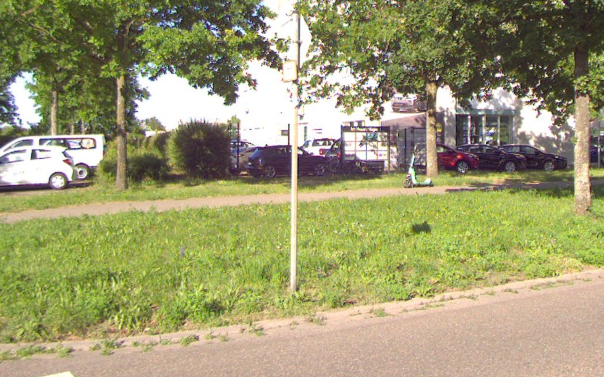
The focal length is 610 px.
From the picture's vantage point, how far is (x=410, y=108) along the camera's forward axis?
35.9 m

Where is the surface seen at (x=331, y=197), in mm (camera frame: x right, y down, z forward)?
(669, 186, 14117)

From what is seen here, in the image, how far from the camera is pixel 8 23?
14625 mm

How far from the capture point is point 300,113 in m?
47.6

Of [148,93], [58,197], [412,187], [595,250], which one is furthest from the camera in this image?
[148,93]

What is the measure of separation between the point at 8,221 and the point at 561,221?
375 inches

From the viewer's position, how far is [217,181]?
1966cm

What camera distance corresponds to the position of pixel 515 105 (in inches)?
1492

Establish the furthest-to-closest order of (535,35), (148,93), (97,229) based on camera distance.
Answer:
(148,93) > (535,35) > (97,229)

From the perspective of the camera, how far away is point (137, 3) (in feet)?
51.5

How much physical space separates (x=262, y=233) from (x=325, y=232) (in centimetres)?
101

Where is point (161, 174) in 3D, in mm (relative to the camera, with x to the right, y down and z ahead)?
(-4792, -480, 20917)

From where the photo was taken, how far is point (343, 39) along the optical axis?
21.1 metres

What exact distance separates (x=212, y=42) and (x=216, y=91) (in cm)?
366

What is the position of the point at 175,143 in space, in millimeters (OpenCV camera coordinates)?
(-4786, -1653, 22979)

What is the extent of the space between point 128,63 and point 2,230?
7.21 meters

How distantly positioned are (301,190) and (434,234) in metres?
8.36

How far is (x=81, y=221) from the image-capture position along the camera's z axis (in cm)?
1063

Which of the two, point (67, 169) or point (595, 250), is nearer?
point (595, 250)

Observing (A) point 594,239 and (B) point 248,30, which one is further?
(B) point 248,30

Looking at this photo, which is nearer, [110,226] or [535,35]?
[110,226]

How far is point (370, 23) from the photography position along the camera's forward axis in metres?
20.1

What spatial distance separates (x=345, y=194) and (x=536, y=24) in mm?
5794
